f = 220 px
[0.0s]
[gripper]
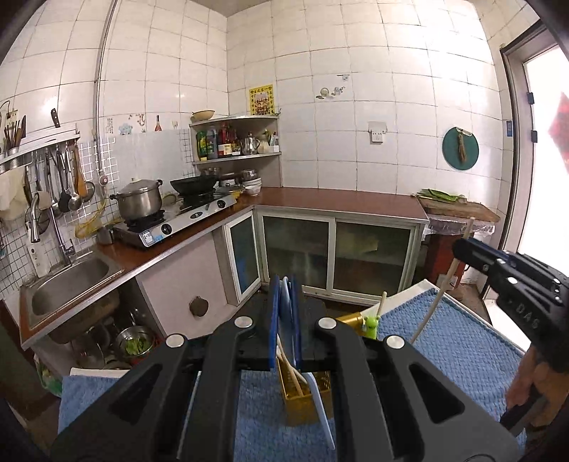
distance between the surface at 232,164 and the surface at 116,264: 153.7cm
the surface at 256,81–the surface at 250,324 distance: 214.5cm
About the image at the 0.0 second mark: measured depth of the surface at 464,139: 115.5cm
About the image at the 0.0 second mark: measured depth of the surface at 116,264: 71.8cm
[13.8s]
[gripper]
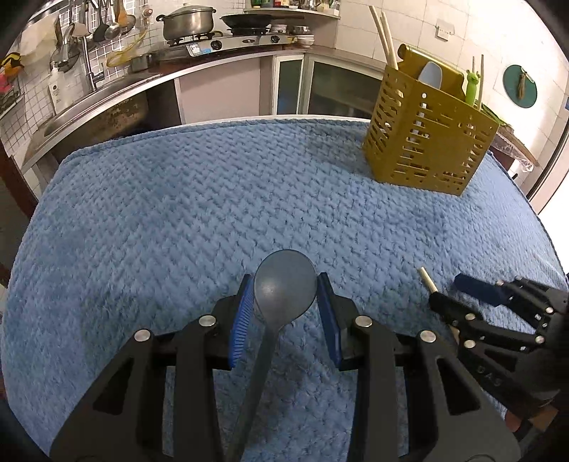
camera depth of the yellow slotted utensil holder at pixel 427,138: 18.7cm
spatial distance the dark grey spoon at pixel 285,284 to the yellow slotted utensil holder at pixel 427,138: 21.1cm
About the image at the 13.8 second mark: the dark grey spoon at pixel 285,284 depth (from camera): 12.0cm
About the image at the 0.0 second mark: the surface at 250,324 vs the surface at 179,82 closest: the surface at 250,324
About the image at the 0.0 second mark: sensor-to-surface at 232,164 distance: 203.7cm
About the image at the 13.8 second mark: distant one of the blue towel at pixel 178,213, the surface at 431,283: the blue towel at pixel 178,213
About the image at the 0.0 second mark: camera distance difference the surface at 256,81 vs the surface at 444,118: 51.1cm
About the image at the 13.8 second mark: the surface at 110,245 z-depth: 16.2cm
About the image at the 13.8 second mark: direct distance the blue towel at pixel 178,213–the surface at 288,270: 12.8cm
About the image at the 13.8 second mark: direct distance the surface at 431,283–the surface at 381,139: 16.6cm
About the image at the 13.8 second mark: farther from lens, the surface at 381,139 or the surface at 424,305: the surface at 381,139
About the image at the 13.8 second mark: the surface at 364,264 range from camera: 17.2cm
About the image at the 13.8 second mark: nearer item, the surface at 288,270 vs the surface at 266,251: the surface at 288,270
